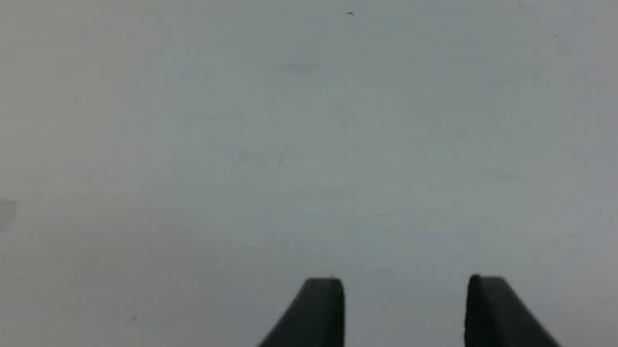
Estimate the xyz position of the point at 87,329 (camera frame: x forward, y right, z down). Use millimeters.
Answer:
(246, -70, 49)

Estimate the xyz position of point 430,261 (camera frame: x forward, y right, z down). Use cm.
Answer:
(26.9, 4.4, 3.2)

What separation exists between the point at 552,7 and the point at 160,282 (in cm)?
25.2

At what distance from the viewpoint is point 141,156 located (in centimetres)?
29.7

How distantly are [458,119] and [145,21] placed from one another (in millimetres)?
155

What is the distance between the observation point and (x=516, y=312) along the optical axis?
4.01 inches

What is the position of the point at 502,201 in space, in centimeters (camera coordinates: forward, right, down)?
(29.0, 7.7, 1.1)

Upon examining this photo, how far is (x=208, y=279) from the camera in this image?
0.260 metres

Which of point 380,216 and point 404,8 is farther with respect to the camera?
point 404,8

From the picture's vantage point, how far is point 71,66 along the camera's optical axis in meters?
0.332

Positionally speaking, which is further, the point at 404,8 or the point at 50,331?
the point at 404,8

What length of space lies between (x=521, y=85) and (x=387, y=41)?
0.224 ft

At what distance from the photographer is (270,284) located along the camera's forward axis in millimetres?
259

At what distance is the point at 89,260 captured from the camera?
264 millimetres

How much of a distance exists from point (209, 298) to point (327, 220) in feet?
0.173

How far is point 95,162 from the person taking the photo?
0.294 m

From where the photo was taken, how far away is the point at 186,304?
0.253m

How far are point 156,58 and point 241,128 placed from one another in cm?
5.9

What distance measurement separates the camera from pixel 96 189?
0.285 meters

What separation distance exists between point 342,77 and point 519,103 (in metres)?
0.082

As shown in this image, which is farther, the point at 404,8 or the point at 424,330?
the point at 404,8
